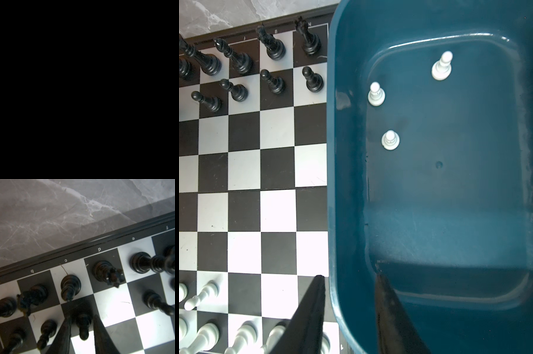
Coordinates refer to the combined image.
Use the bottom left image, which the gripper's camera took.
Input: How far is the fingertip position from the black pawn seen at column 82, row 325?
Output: approx. 0.5 cm
